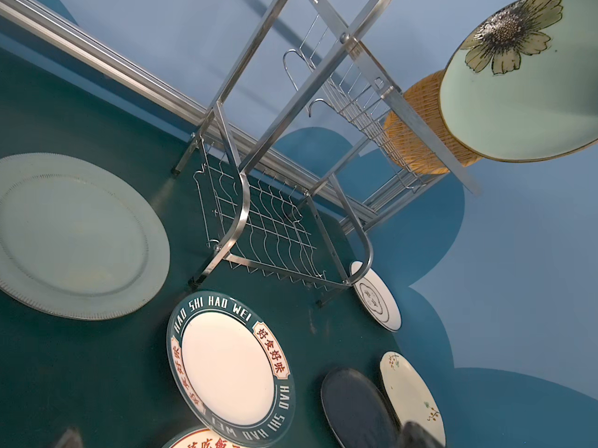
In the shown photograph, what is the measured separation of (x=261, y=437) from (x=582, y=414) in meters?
0.67

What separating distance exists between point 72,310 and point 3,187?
148 millimetres

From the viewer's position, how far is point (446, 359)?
0.82 m

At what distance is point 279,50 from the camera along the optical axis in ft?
2.00

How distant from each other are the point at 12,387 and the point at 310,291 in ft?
1.69

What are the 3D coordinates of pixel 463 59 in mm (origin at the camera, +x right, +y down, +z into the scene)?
(200, -191, 472)

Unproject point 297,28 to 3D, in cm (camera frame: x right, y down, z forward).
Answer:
(-1.1, -31.5, 59.4)

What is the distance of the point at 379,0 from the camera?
1.048 feet

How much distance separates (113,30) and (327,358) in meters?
0.62

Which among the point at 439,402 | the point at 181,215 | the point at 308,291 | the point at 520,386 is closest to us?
the point at 181,215

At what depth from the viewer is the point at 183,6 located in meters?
0.50

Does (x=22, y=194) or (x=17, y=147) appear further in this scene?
(x=17, y=147)

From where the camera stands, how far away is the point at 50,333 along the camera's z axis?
25.4 centimetres

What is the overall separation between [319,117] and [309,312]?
40.9 cm

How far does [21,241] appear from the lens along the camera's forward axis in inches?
10.73

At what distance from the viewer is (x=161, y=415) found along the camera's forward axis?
289 millimetres

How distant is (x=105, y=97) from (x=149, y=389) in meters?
0.47

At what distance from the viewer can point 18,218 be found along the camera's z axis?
0.928ft

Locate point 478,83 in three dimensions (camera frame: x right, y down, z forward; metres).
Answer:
(0.219, -0.162, 0.470)

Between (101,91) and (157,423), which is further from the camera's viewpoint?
(101,91)

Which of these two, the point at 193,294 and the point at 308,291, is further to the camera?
the point at 308,291

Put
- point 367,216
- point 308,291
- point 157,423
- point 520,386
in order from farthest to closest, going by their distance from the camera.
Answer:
1. point 367,216
2. point 520,386
3. point 308,291
4. point 157,423

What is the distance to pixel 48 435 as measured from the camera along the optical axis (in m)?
0.21
